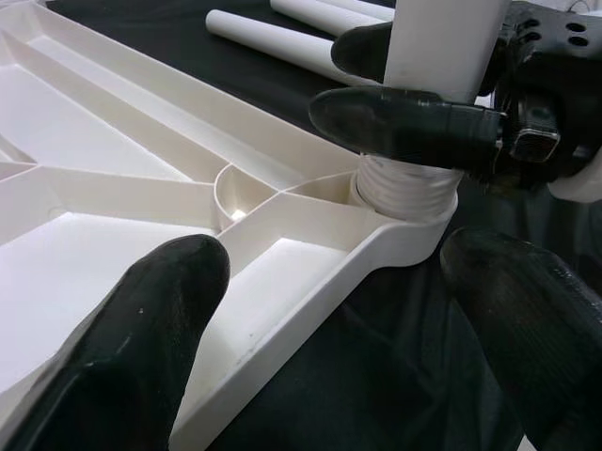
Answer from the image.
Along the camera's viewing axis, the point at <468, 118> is 5 inches out.
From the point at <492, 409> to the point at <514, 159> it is 4 inches.
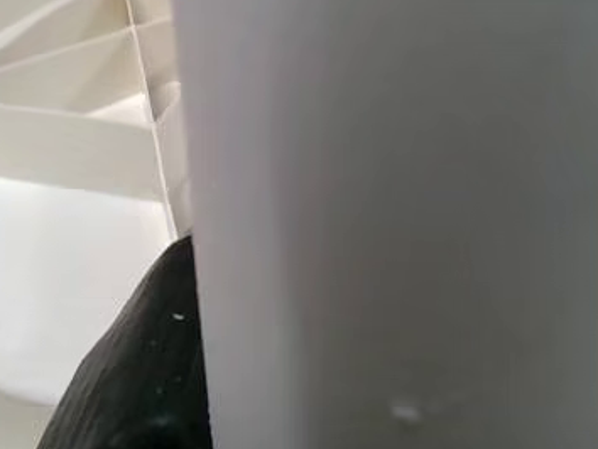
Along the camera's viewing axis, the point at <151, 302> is 3 inches out.
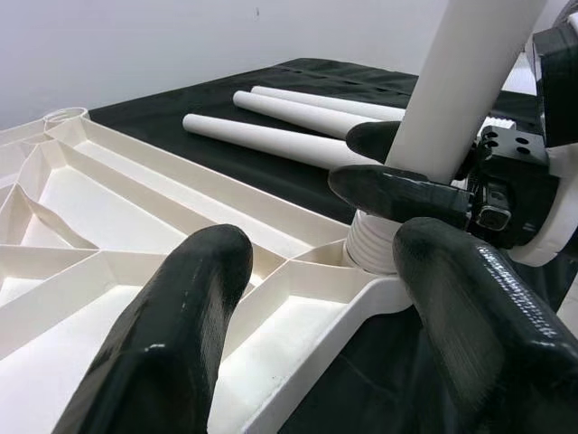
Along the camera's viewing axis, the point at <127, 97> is 22 inches out.
